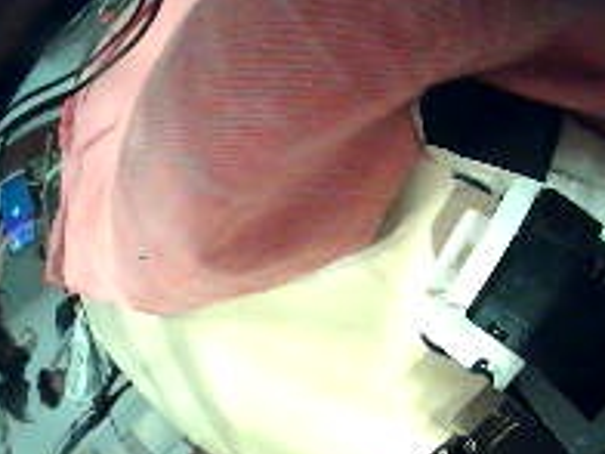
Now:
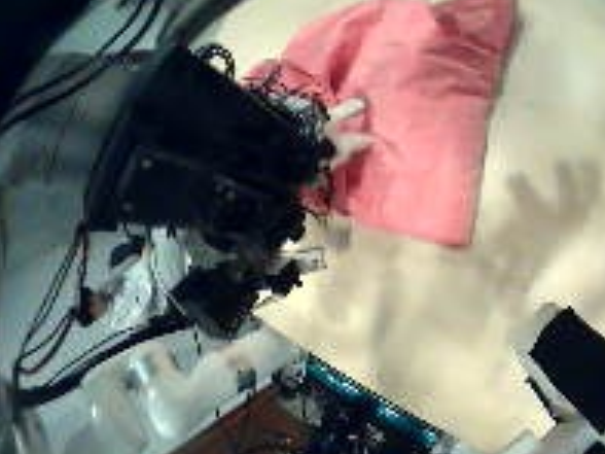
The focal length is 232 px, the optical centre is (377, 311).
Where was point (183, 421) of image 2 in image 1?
out of view
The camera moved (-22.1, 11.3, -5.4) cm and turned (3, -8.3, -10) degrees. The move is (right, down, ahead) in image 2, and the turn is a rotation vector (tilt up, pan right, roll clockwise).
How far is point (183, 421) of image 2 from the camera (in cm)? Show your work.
In image 1: out of view, so can't triangulate
Depth ≈ 27.5 cm
